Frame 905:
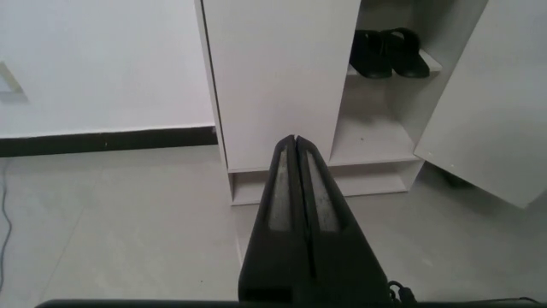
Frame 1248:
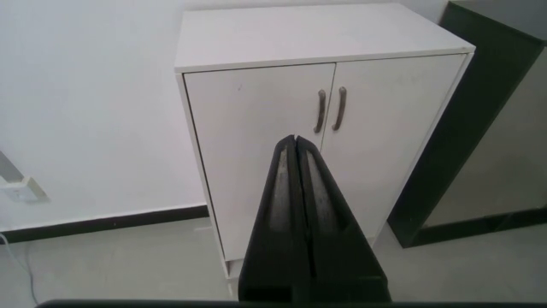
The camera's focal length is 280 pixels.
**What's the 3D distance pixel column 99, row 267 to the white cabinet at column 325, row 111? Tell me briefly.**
They're about 101.1 cm apart.

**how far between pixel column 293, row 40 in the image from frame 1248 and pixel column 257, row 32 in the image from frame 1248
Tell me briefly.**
About 7.3 cm.

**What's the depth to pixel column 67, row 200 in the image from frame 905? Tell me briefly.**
82.4 cm.

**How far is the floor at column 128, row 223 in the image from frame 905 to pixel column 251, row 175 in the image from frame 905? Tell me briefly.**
Approximately 37.3 cm.

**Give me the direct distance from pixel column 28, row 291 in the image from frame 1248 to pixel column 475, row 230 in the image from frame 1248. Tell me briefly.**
The distance is about 174.2 cm.

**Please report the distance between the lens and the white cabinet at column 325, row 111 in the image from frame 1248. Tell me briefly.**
Close to 54.5 cm.

